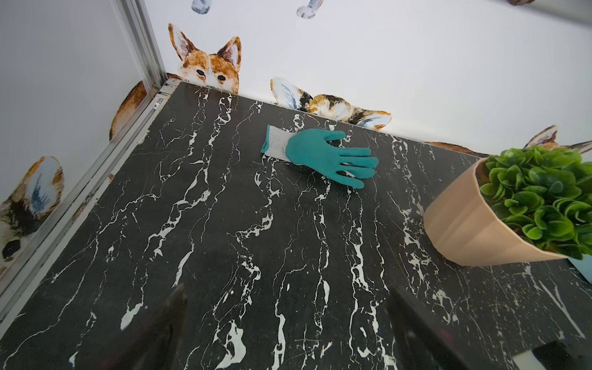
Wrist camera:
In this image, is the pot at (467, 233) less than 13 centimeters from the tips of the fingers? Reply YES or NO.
NO

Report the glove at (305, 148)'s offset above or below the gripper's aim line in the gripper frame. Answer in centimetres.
Down by 3.5 centimeters

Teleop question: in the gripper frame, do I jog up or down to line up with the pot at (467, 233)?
Down

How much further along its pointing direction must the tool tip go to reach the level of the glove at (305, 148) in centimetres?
Approximately 30.8 centimeters

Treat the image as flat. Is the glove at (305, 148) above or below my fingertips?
Above

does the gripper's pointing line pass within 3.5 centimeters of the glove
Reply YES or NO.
NO

